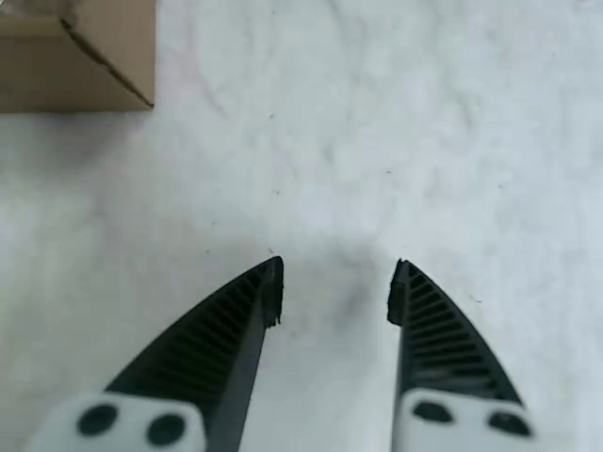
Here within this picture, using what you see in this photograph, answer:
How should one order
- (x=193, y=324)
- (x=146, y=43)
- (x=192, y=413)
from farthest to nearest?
1. (x=146, y=43)
2. (x=193, y=324)
3. (x=192, y=413)

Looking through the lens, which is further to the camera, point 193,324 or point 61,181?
point 61,181

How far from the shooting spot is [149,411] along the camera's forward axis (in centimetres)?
7.3

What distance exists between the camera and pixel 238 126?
15.1 centimetres

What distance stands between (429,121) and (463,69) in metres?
0.022

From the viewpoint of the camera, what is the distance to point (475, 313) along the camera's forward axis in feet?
0.472

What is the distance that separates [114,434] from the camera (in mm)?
69

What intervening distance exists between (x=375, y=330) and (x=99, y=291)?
0.320 ft

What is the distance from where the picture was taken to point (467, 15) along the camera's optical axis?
0.151 meters

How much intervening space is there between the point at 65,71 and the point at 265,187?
2.65 inches

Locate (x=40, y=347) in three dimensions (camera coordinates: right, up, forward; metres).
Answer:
(-0.094, -0.043, 0.150)

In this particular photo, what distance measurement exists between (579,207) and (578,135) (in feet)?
0.083

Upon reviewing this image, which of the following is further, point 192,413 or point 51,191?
point 51,191

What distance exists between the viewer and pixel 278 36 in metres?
0.153

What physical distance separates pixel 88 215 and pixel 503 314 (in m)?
0.148

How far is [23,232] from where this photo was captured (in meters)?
0.153

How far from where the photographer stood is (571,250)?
14.5cm

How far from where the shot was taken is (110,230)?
0.151 metres

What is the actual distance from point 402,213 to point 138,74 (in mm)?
98

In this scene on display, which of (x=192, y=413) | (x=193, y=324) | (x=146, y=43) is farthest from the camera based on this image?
(x=146, y=43)

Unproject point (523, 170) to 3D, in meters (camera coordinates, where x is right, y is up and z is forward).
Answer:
(0.074, 0.019, 0.147)

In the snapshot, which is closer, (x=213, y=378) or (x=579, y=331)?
(x=213, y=378)

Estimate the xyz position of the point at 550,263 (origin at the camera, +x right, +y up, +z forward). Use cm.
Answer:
(8.2, -1.2, 14.5)
